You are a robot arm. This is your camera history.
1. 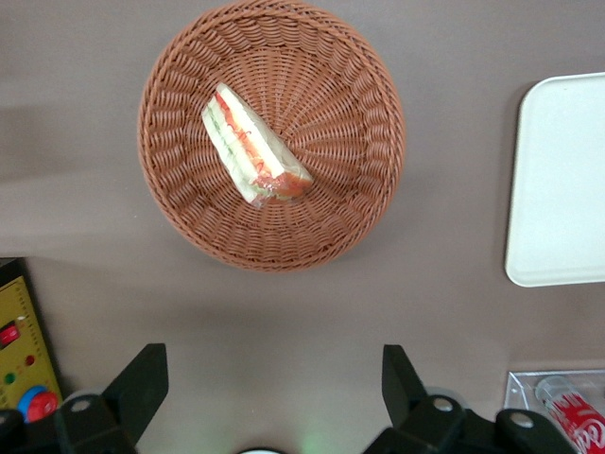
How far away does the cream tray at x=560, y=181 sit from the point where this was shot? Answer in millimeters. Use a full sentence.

The cream tray at x=560, y=181 lies at roughly 459 mm from the camera.

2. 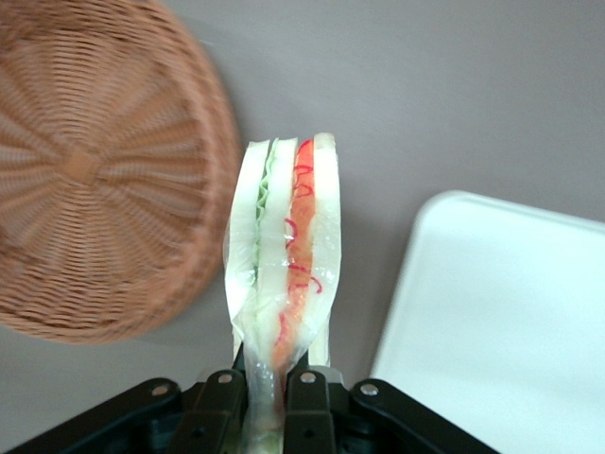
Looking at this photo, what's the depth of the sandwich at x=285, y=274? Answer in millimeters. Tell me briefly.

The camera depth at the sandwich at x=285, y=274 is 142 mm.

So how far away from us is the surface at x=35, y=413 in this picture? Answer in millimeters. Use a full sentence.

The distance between the lens and the surface at x=35, y=413 is 389 mm.

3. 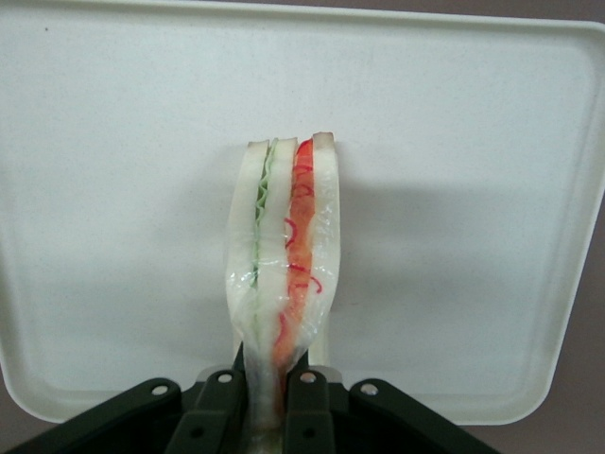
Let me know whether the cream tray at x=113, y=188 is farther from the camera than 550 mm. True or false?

False.

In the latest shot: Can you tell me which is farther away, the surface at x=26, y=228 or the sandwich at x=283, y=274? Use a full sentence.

Of the surface at x=26, y=228 and the sandwich at x=283, y=274, the more remote from the camera is the surface at x=26, y=228.

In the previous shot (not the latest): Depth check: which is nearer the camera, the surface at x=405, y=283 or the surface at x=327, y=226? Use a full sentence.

Between the surface at x=405, y=283 and the surface at x=327, y=226, the lens is nearest to the surface at x=327, y=226.

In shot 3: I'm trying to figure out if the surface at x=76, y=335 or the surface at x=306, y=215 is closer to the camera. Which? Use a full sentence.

When the surface at x=76, y=335 and the surface at x=306, y=215 are compared by distance to the camera, the closer is the surface at x=306, y=215.

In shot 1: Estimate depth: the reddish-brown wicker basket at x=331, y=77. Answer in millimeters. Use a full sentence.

The distance from the camera to the reddish-brown wicker basket at x=331, y=77 comes out to 412 mm.

